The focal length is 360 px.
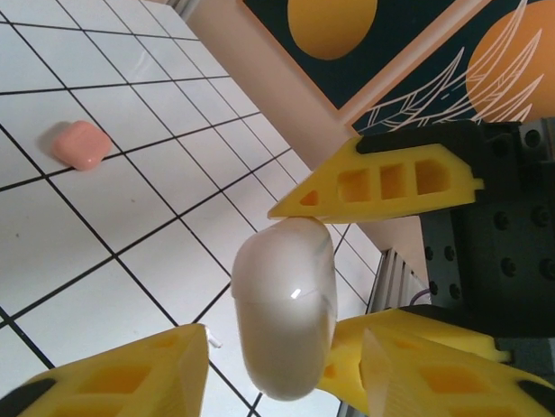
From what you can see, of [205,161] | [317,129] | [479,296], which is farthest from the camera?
[317,129]

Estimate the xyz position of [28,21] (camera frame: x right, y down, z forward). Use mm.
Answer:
(-309, -232, 442)

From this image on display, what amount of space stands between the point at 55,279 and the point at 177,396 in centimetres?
28.0

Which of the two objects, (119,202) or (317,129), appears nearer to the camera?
(119,202)

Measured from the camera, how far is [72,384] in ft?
0.20

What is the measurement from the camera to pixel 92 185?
0.37m

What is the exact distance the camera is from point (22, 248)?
0.29 meters

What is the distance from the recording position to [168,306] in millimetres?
349

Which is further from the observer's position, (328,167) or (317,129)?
(317,129)

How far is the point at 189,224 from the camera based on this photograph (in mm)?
432

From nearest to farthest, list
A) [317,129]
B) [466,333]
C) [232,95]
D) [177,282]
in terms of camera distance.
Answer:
1. [466,333]
2. [177,282]
3. [232,95]
4. [317,129]

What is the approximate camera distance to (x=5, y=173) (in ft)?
1.03

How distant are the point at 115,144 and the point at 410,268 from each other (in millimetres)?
681

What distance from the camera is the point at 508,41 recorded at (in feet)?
2.02

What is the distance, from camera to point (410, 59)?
682mm

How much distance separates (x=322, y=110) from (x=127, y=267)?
56.5cm

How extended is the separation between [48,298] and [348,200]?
272 mm

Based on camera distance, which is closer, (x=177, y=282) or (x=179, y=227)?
(x=177, y=282)

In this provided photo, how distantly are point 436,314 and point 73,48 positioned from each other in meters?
0.53

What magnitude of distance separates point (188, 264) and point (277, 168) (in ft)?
1.05

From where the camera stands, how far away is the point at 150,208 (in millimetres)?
405

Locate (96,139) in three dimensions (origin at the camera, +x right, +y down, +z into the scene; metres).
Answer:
(-0.196, -0.075, 0.385)

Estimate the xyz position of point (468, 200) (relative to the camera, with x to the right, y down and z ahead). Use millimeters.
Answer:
(59, -2, 108)
